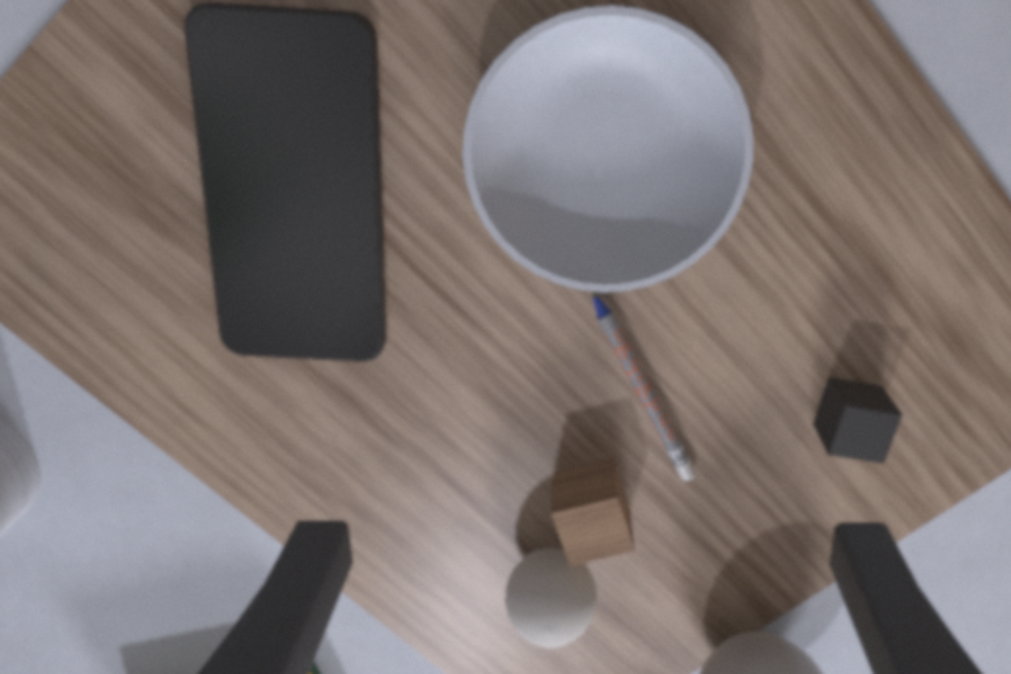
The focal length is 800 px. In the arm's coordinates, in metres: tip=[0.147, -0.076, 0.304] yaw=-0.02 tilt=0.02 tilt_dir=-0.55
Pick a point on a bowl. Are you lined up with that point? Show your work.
Bowl: at (608, 149)
Where the gripper would land: (581, 166)
Error right in the image ≈ 0.010 m
Error up in the image ≈ 0.006 m
Image right, in the arm's axes = (cos(yaw), sin(yaw)) = (cos(-0.02), sin(-0.02)) = (1.000, -0.020)
Image up, in the arm's axes = (-sin(yaw), cos(yaw)) = (0.020, 1.000)
Move = error right × image right + error up × image up = 0.010 × (1.000, -0.020) + 0.006 × (0.020, 1.000) = (0.010, 0.006) m
New position = tip + move = (0.147, -0.076) + (0.010, 0.006) = (0.157, -0.070) m
Length of the move = √(0.010² + 0.006²) = 0.012 m
Lined up (within 0.02 m)? 0.012 < 0.02, so yes
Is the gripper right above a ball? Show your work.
Ball: at (550, 599)
Where the gripper would land: (581, 166)
Error right in the image ≈ -0.015 m
Error up in the image ≈ -0.186 m
Image right, in the arm's axes = (cos(yaw), sin(yaw)) = (cos(-0.02), sin(-0.02)) = (1.000, -0.020)
Image up, in the arm's axes = (-sin(yaw), cos(yaw)) = (0.020, 1.000)
Move = error right × image right + error up × image up = -0.015 × (1.000, -0.020) + (-0.186) × (0.020, 1.000) = (-0.019, -0.186) m
New position = tip + move = (0.147, -0.076) + (-0.019, -0.186) = (0.128, -0.262) m
Length of the move = √((-0.019)² + (-0.186)²) = 0.187 m
Lined up (within 0.02 m)? 0.187 ≥ 0.02, so no
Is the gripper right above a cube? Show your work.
Cube: at (591, 511)
Where the gripper would land: (581, 166)
Error right in the image ≈ 0.003 m
Error up in the image ≈ -0.146 m
Image right, in the arm's axes = (cos(yaw), sin(yaw)) = (cos(-0.02), sin(-0.02)) = (1.000, -0.020)
Image up, in the arm's axes = (-sin(yaw), cos(yaw)) = (0.020, 1.000)
Move = error right × image right + error up × image up = 0.003 × (1.000, -0.020) + (-0.146) × (0.020, 1.000) = (0.000, -0.146) m
New position = tip + move = (0.147, -0.076) + (0.000, -0.146) = (0.147, -0.222) m
Length of the move = √(0.000² + (-0.146)²) = 0.146 m
Lined up (within 0.02 m)? 0.146 ≥ 0.02, so no
